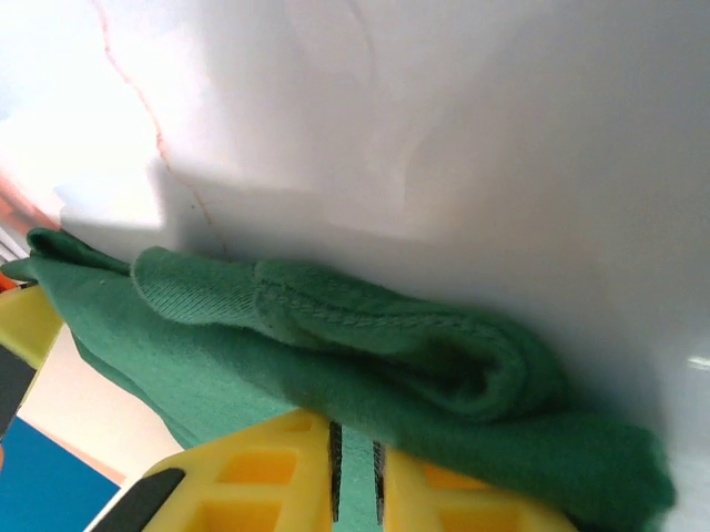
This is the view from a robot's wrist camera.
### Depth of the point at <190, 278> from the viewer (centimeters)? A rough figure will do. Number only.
9

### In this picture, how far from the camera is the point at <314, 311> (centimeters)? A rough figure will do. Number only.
7

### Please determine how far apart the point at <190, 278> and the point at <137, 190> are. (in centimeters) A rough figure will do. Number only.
3

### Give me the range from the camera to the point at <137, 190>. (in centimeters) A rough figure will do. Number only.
10

